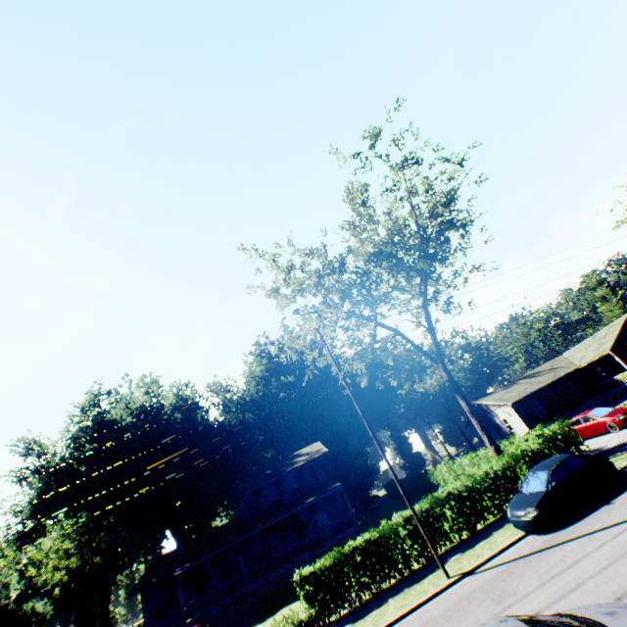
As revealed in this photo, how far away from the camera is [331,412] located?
2221 inches

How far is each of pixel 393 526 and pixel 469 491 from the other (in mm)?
4432

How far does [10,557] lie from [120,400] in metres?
55.9

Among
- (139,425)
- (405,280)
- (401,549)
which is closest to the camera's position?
(401,549)

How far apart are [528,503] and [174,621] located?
106 ft

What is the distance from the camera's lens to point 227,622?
26.4 m

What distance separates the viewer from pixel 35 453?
1914 inches

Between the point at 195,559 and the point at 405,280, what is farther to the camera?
the point at 195,559

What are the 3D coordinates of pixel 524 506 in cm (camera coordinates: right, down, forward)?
(831, 758, 1234)

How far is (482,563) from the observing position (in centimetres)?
1191

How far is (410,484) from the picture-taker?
44.9 metres

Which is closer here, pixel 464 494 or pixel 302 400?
pixel 464 494

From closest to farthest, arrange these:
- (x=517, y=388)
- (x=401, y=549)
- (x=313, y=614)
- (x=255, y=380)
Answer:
(x=313, y=614), (x=401, y=549), (x=517, y=388), (x=255, y=380)

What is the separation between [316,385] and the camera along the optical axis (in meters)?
57.6

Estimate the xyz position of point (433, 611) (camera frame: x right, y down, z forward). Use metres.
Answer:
(3.98, 9.90, 10.41)

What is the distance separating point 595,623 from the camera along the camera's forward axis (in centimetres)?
479

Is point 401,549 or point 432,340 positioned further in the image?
point 432,340

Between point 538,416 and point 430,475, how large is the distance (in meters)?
13.4

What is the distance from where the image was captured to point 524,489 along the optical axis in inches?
525

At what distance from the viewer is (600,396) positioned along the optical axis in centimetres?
3500

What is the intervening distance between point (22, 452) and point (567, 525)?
64992 mm

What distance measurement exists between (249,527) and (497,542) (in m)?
23.7

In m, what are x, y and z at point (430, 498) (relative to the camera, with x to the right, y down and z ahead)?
(6.05, 9.54, 16.19)
